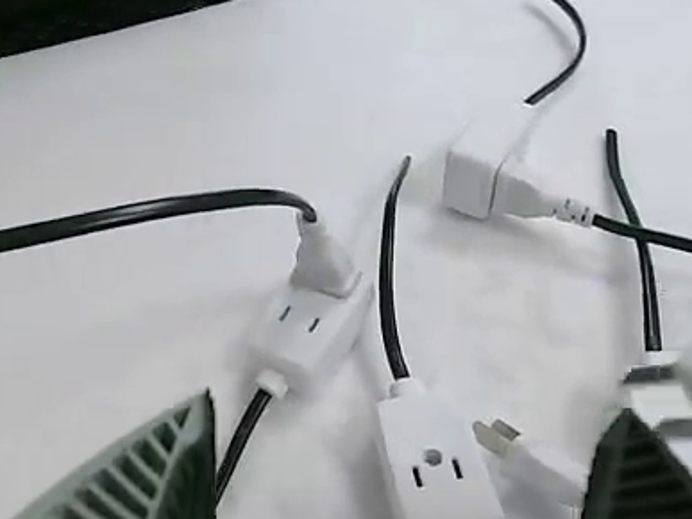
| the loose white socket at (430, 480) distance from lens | 26 centimetres |
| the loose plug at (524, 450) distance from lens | 27 centimetres |
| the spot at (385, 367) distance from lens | 30 centimetres |
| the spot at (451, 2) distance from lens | 48 centimetres |
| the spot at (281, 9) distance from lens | 49 centimetres |
